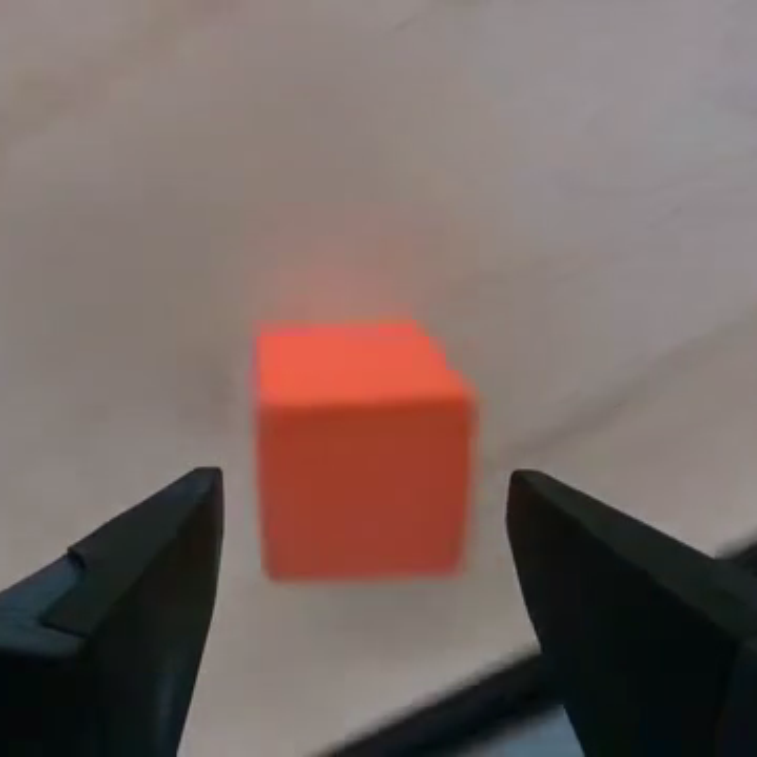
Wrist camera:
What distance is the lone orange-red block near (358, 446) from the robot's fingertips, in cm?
2.2 cm
